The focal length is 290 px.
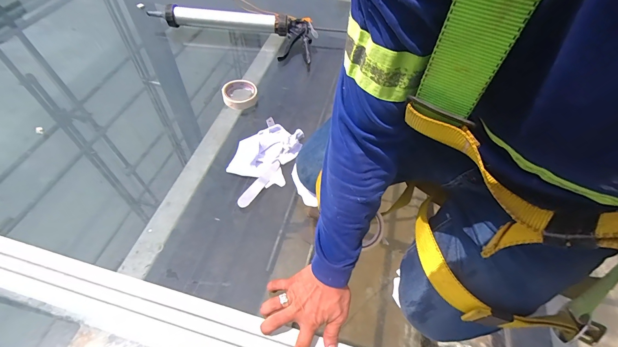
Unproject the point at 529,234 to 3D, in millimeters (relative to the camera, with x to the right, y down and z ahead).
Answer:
(166, 46, 222)

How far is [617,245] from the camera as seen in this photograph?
18.4cm

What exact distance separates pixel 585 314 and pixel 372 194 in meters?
0.293

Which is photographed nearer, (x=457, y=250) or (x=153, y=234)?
(x=457, y=250)

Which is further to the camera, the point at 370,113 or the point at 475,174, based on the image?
the point at 475,174

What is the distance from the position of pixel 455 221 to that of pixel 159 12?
107.1cm

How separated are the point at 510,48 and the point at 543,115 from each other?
0.065 meters

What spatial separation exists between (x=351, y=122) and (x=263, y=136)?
405 mm

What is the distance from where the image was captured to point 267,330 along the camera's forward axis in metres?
0.453

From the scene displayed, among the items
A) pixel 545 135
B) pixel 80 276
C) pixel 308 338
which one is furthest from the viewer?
pixel 80 276

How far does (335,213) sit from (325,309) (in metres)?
0.166

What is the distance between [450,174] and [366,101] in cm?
22.5

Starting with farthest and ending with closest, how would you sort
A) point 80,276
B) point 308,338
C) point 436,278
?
1. point 80,276
2. point 308,338
3. point 436,278

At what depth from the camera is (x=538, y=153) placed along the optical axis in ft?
0.832

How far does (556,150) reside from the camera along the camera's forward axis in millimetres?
234

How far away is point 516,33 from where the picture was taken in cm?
17.8

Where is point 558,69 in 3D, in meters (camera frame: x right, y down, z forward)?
(0.158, -0.066, 0.186)

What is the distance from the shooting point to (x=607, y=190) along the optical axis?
0.775ft

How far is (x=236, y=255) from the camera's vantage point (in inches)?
22.22

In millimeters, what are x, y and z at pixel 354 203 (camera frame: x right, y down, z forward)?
(58, 38, 377)

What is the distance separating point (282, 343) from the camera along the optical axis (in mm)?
477

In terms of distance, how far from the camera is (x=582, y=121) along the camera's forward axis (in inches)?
7.73

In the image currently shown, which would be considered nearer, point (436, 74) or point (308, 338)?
point (436, 74)
